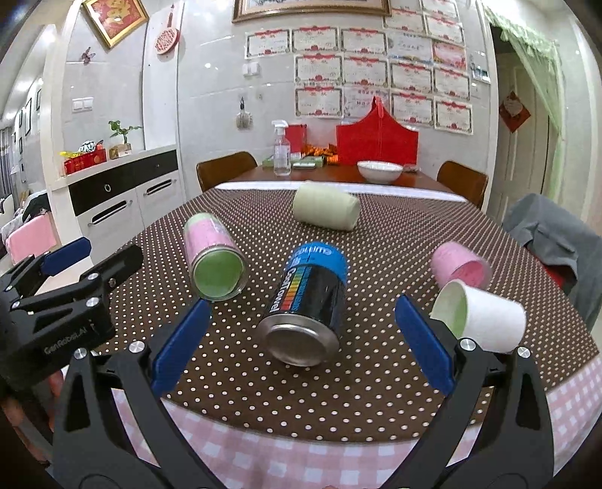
Q: Let me know the depth of the pale green cup at (326, 211). Measure in cm. Round it.
A: 38 centimeters
Q: Does the white bowl at (379, 171) sit beyond the 150 centimeters mark from the camera? (Y/N)
A: N
Q: Of the pink-and-green jar at (215, 260) and the spray bottle at (281, 149), which lies nearer to the camera?
A: the pink-and-green jar
Q: I need to know which is nearer the camera, the pink cup at (457, 263) or the surface at (154, 248).
A: the pink cup at (457, 263)
Q: The blue-and-black can at (310, 301) and the red bag at (376, 137): how much farther off is the second one? Measure in cm. Round it.
A: 84 centimeters
Q: I need to know: is the white paper cup at (480, 320) nearer the camera than the surface at (208, 133) is? (Y/N)
A: Y
Q: Which object, the surface at (305, 56) or the surface at (110, 205), has more distance to the camera?
A: the surface at (305, 56)
Q: Please estimate how far the red bag at (376, 137) lies from the white paper cup at (480, 320). Measure in cm. Round it.
A: 104 centimeters
